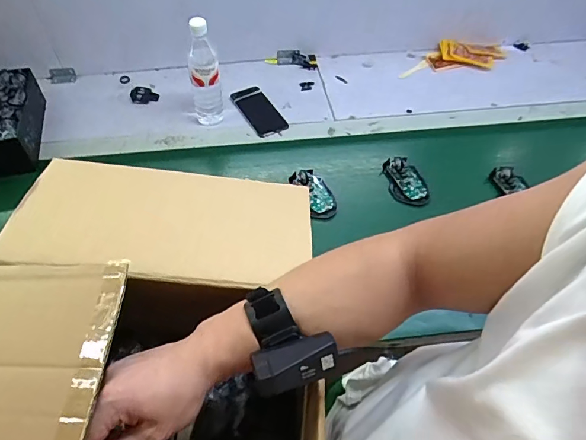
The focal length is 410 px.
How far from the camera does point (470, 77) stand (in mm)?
1021

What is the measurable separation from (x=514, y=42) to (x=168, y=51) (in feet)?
2.865

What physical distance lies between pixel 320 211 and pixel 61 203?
1.443 ft

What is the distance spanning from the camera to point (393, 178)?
0.828m

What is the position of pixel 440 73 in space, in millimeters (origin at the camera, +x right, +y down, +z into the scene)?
(355, -355, 1029)

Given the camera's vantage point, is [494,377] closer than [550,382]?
No

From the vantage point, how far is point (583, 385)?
199mm

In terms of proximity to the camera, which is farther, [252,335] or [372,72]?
[372,72]

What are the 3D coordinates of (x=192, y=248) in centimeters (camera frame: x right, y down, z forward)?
(-14.3, 4.0, 57.0)

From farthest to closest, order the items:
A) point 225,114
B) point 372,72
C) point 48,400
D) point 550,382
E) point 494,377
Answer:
point 372,72 → point 225,114 → point 48,400 → point 494,377 → point 550,382

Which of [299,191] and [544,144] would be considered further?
[544,144]

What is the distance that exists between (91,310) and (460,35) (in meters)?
1.066

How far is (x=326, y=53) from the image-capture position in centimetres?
104.7

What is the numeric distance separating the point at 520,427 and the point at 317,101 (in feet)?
2.728

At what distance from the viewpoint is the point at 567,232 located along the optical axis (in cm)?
23.8

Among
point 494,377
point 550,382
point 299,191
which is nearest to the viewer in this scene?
point 550,382

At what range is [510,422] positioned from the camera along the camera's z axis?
8.94 inches

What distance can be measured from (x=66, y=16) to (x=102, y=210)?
66.8cm

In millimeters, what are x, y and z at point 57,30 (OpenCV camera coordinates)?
(-550, -441, 918)

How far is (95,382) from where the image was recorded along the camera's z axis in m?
0.318

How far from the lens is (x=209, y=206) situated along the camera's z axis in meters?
0.554

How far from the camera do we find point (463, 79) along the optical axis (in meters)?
1.010

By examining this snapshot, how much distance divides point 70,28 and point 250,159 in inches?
21.62
